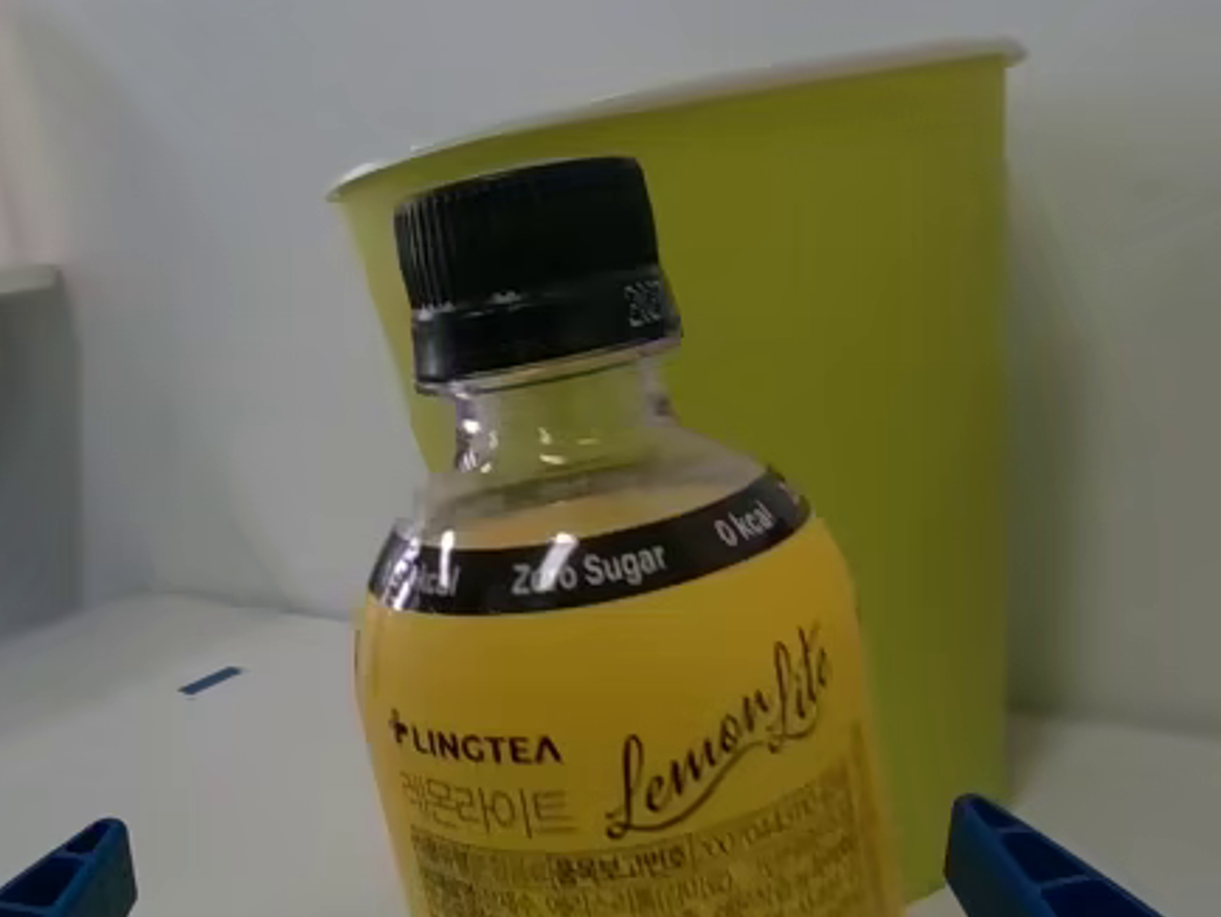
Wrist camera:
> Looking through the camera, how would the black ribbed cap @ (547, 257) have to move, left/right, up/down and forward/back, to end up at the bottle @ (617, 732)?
right by 0.007 m, down by 0.049 m, back by 0.006 m
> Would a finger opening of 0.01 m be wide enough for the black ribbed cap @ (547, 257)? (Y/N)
N
